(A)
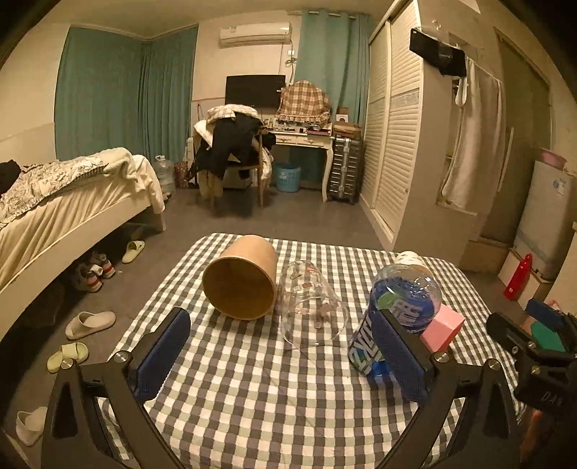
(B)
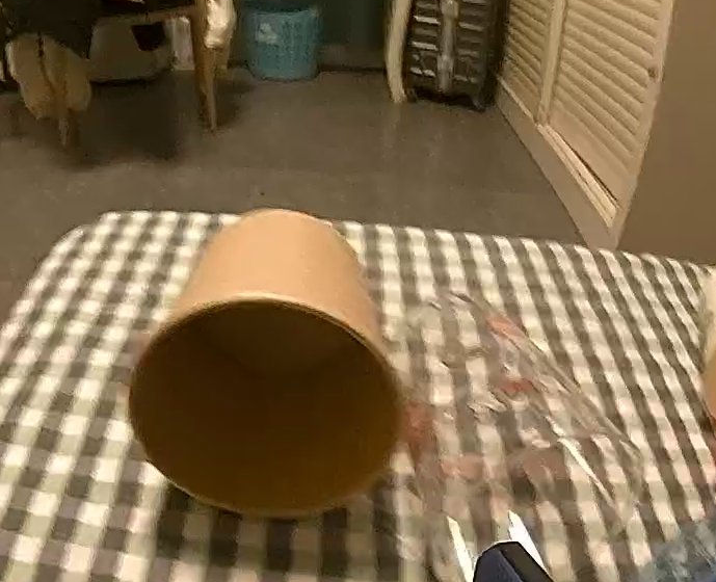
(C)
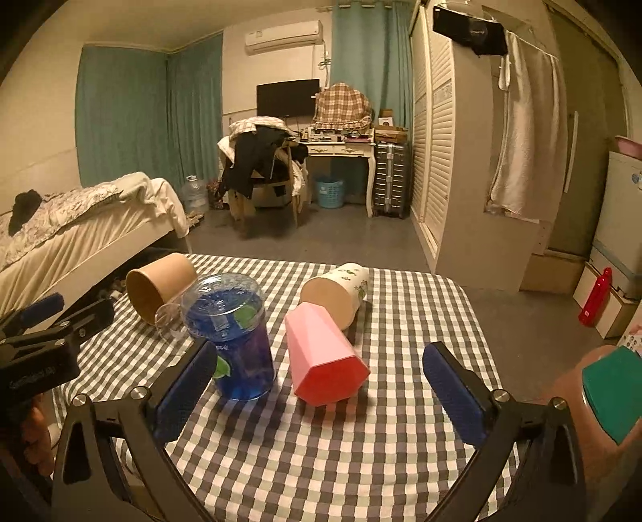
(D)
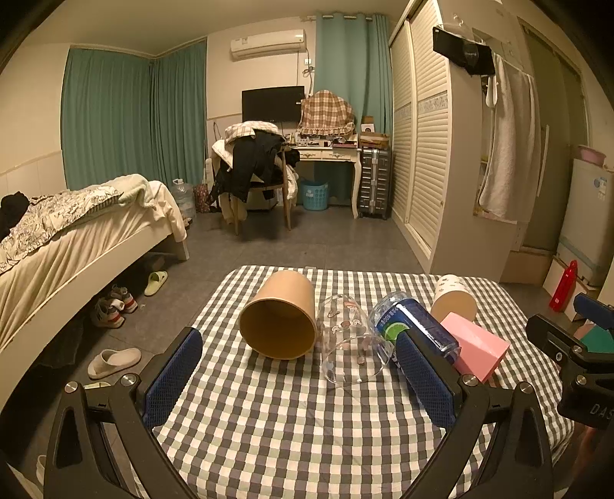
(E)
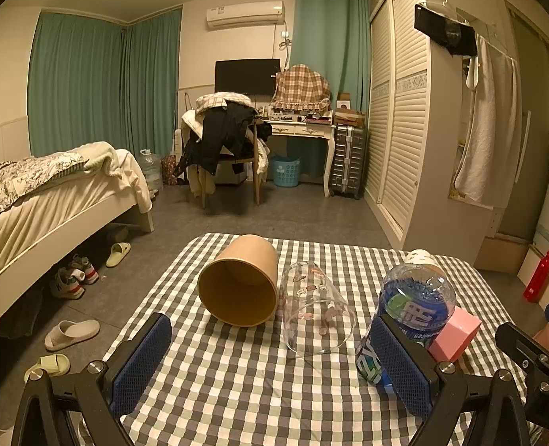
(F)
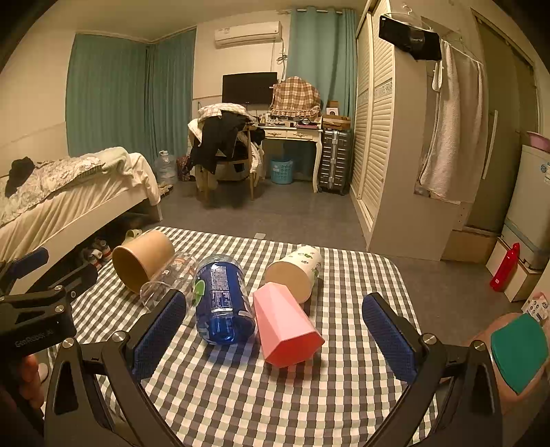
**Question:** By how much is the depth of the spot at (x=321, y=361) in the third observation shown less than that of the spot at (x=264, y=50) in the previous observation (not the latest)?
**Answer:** 2.09 m

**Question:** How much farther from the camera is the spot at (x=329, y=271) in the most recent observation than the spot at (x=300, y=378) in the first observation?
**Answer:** 0.17 m

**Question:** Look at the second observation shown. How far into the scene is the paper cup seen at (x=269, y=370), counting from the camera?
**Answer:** about 0.27 m

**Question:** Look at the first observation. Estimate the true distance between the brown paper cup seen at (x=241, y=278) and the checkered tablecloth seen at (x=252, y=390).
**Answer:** about 0.17 m

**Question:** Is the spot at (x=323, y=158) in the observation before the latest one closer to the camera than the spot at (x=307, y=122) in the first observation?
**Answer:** nope

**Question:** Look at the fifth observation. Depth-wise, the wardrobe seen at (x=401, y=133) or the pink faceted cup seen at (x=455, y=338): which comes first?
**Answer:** the pink faceted cup

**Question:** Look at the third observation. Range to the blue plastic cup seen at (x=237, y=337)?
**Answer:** about 0.18 m

